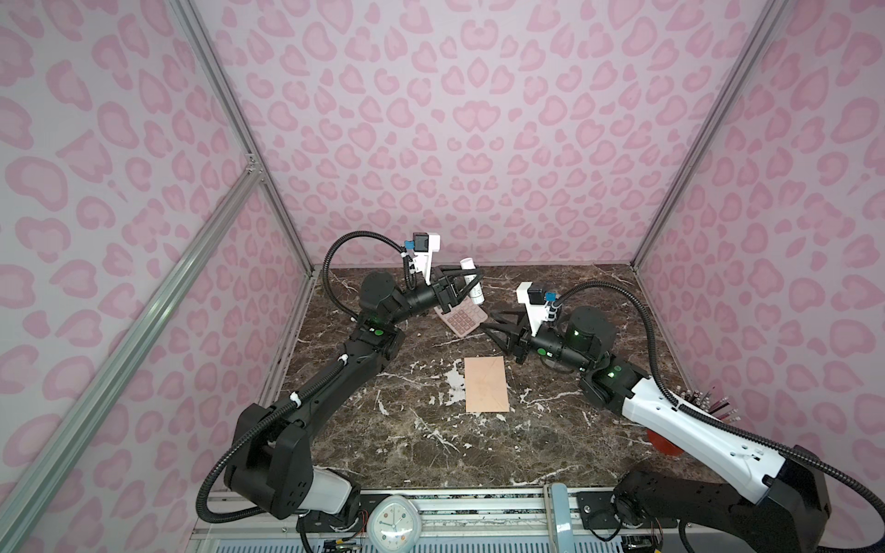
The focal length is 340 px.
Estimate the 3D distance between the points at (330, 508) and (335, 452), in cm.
23.9
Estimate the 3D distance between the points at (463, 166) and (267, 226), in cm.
60.9
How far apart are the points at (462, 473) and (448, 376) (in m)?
0.25
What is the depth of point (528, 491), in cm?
79.2
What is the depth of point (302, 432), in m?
0.42
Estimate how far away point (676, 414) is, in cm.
48.3
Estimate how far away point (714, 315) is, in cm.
92.6
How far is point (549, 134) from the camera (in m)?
0.93
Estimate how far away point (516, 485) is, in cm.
78.8
